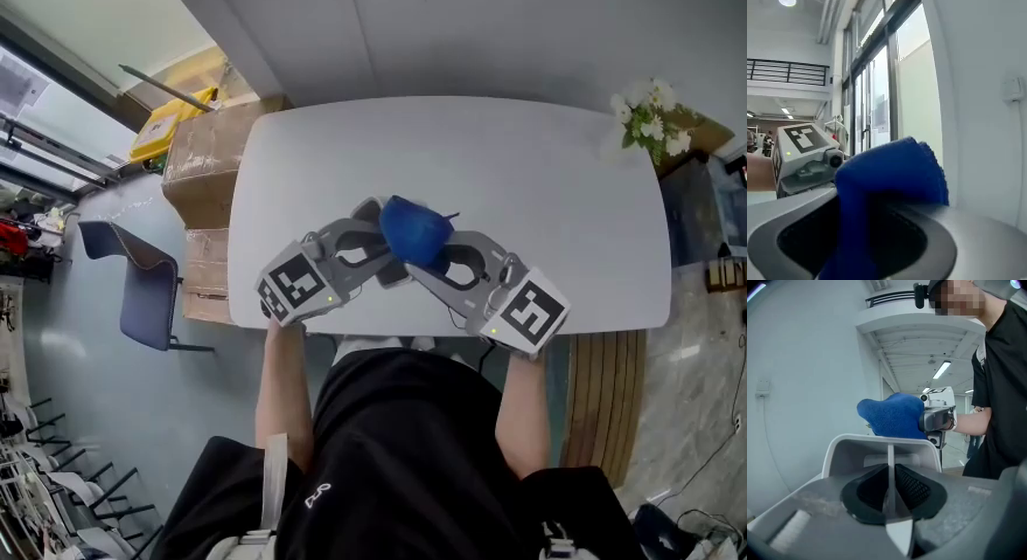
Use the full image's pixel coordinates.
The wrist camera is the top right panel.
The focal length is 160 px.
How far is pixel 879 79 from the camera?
82.12 inches

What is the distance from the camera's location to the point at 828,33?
4566mm

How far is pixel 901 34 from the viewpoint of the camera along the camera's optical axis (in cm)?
162.7

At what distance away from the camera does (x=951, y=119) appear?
2.454 ft

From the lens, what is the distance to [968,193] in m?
0.69

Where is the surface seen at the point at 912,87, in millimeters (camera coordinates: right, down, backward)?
(268, -517, -1519)

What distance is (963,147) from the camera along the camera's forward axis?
0.71 metres

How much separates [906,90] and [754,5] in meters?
6.34

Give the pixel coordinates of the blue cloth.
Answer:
(884, 182)

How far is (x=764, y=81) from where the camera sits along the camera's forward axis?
12.720 ft

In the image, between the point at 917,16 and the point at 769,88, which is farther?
the point at 769,88

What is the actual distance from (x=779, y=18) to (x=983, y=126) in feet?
22.28

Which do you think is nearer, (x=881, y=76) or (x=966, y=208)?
(x=966, y=208)

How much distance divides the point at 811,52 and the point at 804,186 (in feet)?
19.91

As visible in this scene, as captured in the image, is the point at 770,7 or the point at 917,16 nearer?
the point at 917,16

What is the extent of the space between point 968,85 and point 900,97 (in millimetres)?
1093

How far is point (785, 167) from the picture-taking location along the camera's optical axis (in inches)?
6.66

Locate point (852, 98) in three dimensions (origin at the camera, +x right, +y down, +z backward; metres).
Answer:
(-0.692, -0.849, -3.099)
